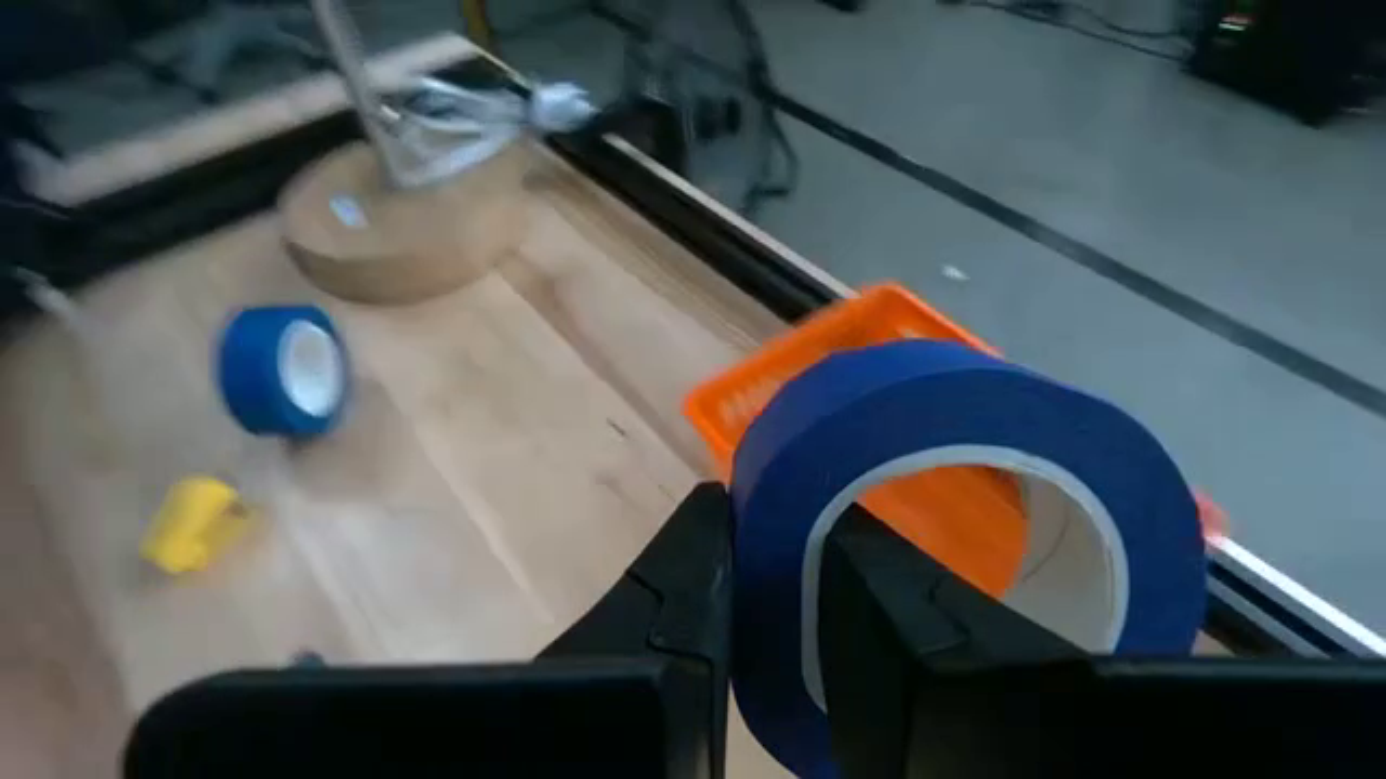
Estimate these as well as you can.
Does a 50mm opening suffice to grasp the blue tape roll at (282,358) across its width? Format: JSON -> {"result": false}
